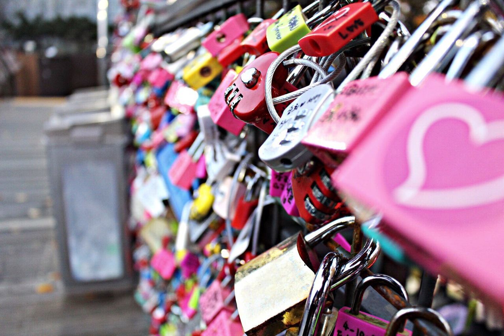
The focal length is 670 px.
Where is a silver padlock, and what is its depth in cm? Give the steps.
Position in the image: (296, 129)
Edge pixels: (271, 167), (325, 84)
Size in pixels = sqrt((325 - 271)^2 + (167 - 84)^2) = 99 px
True size: about 6.2 cm
Depth = focal length * true size / size in pixels = 670 * 6.2 / 99 = 42.0 cm
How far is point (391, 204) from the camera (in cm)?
32.1
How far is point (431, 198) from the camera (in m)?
0.318
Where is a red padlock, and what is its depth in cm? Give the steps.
Position in the image: (254, 91)
Edge pixels: (245, 122), (273, 51)
Size in pixels = sqrt((273 - 245)^2 + (122 - 51)^2) = 76 px
True size: about 5.6 cm
Depth = focal length * true size / size in pixels = 670 * 5.6 / 76 = 49.4 cm
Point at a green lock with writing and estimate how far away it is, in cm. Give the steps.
Position in the image: (287, 30)
Edge pixels: (269, 48), (304, 13)
Size in pixels = sqrt((304 - 269)^2 + (48 - 13)^2) = 49 px
True size: about 3.8 cm
Depth = focal length * true size / size in pixels = 670 * 3.8 / 49 = 52.0 cm
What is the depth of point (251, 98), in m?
0.487
